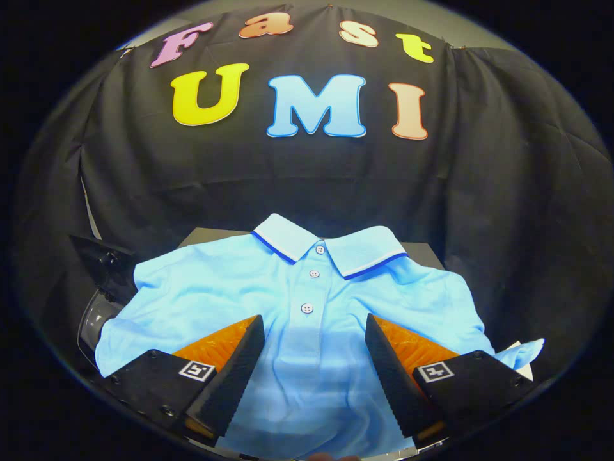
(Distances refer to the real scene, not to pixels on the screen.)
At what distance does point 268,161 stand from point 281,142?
0.09 metres

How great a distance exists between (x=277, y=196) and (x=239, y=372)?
0.78m

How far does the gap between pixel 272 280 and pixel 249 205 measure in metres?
0.66

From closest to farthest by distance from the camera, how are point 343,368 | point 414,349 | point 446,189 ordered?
point 414,349 < point 343,368 < point 446,189

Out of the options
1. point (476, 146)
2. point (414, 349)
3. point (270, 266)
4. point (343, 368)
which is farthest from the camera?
point (476, 146)

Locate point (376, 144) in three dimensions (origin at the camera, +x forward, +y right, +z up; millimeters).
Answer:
(730, 266, 393)

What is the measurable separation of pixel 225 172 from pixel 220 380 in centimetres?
81.8

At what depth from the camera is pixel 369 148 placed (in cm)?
73.8

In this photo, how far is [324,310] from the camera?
178 millimetres

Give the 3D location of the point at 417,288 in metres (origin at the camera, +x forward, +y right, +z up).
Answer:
(0.194, 0.118, -0.071)

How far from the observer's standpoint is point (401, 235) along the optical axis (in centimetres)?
92.4

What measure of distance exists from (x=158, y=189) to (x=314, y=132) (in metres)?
0.68

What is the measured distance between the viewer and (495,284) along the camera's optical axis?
55.7 centimetres

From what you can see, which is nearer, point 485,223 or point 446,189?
point 485,223

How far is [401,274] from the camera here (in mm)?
204

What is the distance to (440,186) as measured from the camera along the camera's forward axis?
2.635 feet

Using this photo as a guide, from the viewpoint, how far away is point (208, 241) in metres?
0.30

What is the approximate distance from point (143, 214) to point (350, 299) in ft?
3.09

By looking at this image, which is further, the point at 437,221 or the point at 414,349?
the point at 437,221

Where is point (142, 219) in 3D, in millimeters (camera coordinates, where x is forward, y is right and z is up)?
(721, -734, 64)

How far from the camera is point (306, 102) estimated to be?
0.64 m

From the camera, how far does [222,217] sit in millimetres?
832

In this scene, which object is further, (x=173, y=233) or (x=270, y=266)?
(x=173, y=233)
